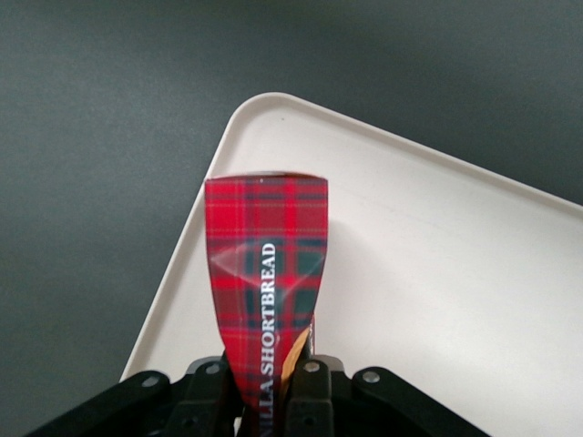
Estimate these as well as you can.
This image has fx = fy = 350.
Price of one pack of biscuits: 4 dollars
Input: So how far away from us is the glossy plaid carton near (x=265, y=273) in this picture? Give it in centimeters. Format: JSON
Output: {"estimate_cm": 12.6}
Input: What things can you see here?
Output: A red plaid shortbread package, a cream-white tray, a dark grey surface and black gripper fingers.
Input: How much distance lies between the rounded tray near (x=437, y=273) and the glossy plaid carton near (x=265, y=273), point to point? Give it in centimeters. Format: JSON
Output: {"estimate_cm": 16.7}
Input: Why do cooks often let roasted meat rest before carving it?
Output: Resting helps the meat hold on to its juices when it is cut.
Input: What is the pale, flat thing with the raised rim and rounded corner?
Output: A cream-white tray.
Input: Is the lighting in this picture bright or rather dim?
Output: Rather dim and soft.
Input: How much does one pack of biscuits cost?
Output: One pack of biscuits costs 4 dollars.
